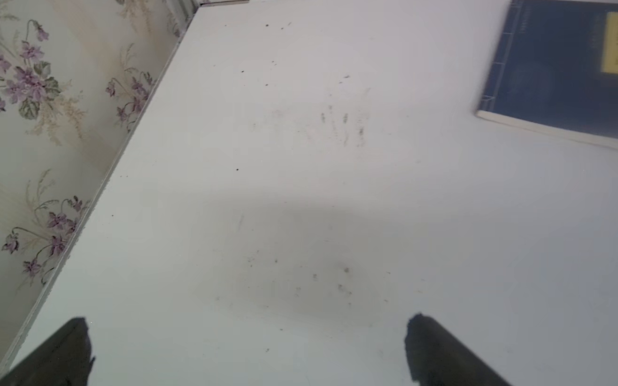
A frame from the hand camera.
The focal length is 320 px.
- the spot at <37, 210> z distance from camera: 336 mm
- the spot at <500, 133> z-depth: 331 mm
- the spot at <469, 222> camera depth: 295 mm
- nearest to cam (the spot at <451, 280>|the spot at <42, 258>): the spot at <451, 280>
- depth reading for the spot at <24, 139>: 309 mm
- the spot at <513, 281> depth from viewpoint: 272 mm
